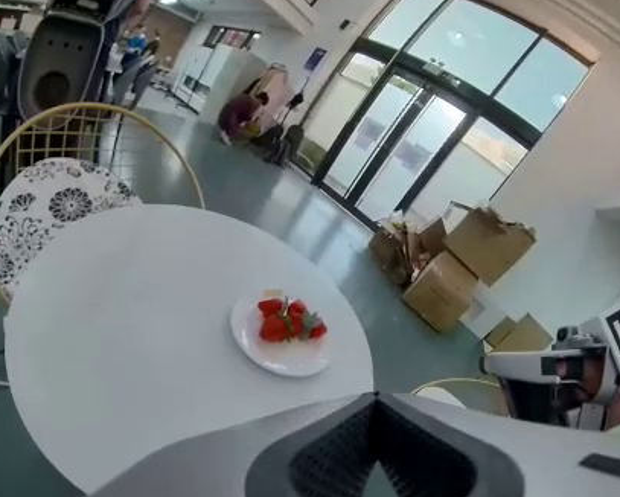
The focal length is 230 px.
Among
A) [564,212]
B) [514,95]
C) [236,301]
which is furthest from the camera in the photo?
[514,95]

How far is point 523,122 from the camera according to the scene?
2.195 metres

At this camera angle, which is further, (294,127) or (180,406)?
(294,127)

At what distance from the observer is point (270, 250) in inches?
19.36

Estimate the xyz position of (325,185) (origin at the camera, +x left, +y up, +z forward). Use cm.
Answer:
(-24.8, 113.9, 416.0)

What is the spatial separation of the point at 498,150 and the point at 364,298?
288.2 centimetres

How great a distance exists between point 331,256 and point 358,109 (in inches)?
113.36

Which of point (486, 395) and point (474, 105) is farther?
point (474, 105)

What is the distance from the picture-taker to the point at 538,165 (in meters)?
2.005

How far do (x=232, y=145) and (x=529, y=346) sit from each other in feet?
18.279

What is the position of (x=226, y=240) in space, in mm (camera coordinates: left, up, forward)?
(160, 18, 451)

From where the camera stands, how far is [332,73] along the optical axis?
3867 millimetres

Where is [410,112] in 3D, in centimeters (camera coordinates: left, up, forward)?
(-145.5, 221.6, 319.8)

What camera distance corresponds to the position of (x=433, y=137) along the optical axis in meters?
3.027

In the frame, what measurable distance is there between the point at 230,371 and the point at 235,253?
0.759 feet

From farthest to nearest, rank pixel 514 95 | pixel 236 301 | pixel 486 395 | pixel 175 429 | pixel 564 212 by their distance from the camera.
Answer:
pixel 514 95, pixel 564 212, pixel 486 395, pixel 236 301, pixel 175 429

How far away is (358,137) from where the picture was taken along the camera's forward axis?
12.323ft

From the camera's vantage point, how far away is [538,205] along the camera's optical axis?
6.640 feet

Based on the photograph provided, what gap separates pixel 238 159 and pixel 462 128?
3.348m

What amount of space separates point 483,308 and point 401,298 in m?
1.335

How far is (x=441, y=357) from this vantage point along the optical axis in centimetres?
167.8

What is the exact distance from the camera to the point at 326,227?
9.424ft

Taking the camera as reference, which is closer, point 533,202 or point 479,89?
point 533,202
